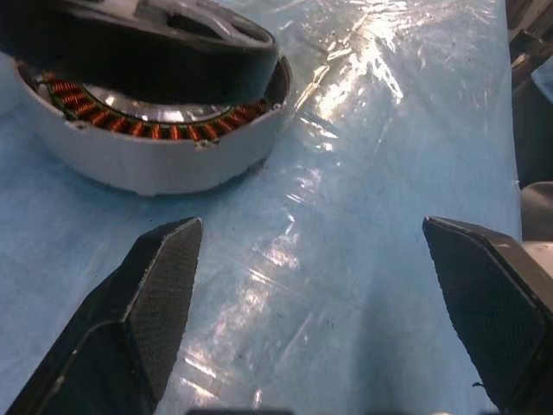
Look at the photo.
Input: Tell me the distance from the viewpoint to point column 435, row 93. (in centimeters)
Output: The camera is 22.3 cm from point column 435, row 93.
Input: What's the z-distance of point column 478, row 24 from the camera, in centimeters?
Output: I'd say 33.2 cm.
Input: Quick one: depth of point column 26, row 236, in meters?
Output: 0.105 m, roughly.
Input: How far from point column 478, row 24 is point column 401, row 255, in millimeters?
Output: Somewhere around 314 mm.
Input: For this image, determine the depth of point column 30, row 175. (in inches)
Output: About 4.6 in from the camera.
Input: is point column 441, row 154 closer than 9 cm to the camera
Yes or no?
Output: No.
